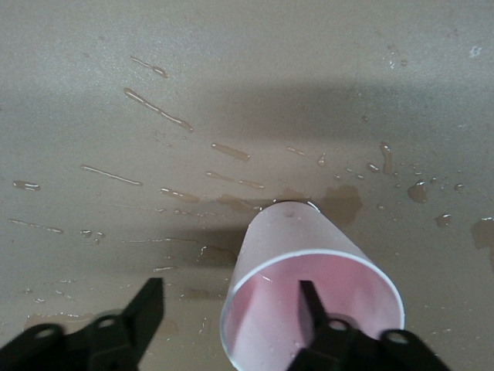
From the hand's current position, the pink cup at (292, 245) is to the right.
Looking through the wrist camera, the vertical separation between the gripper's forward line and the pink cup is 0.042 m up.
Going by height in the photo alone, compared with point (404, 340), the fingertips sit higher.
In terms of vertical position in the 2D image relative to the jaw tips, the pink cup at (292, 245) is further up.
